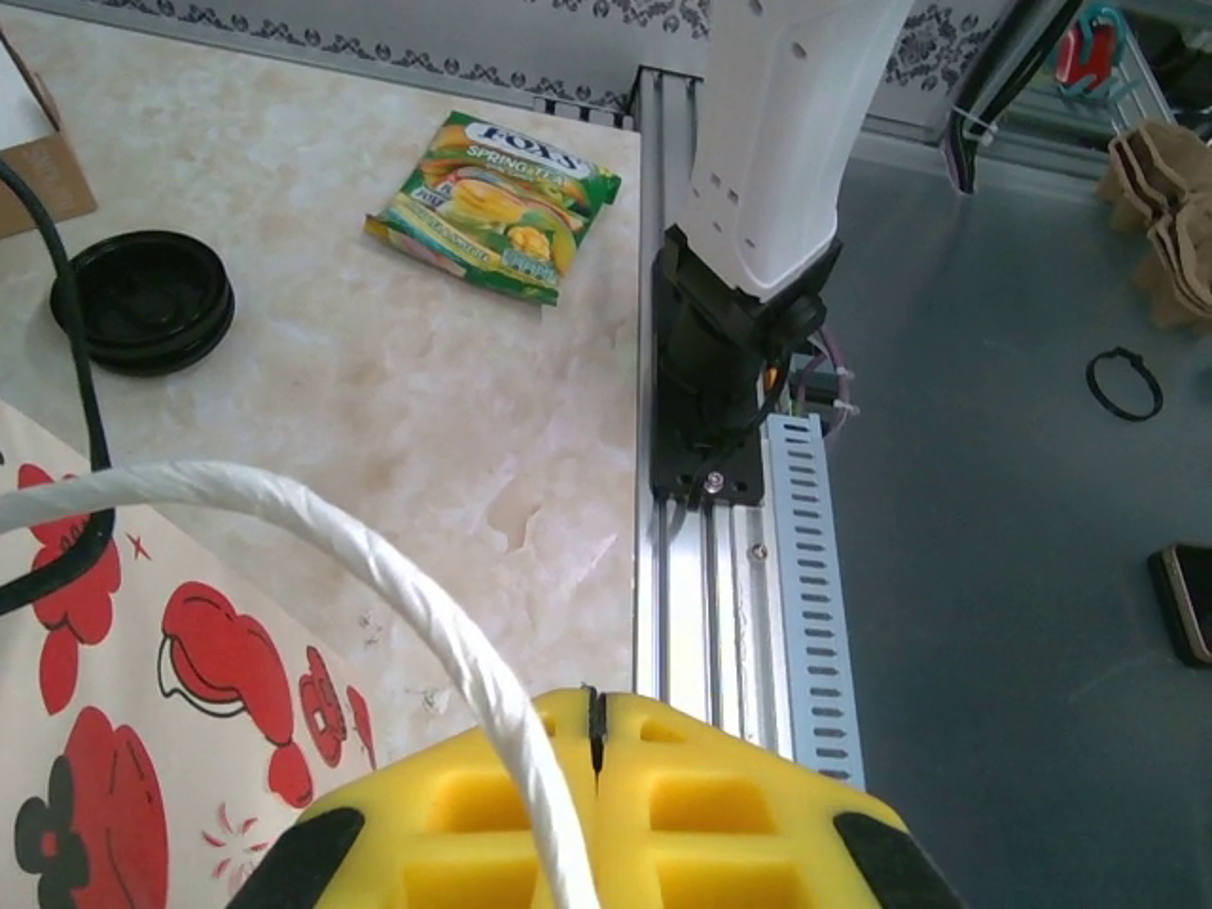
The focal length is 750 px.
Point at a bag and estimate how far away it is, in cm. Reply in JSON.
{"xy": [114, 758], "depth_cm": 15.8}
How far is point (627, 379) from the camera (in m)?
0.494
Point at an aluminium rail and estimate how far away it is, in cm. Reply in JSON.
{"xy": [730, 606], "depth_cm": 43.4}
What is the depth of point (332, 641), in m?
0.382
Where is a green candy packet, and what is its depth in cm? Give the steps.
Location: (495, 205)
Opposite edges: (414, 169), (579, 244)
Apparent span = √((579 - 414)² + (244 - 169)²) = 181 px
Physical span ≈ 12.6 cm
Depth = focal length × physical span / apparent span = 750 × 12.6 / 181 = 52.2 cm
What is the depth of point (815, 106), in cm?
27.4
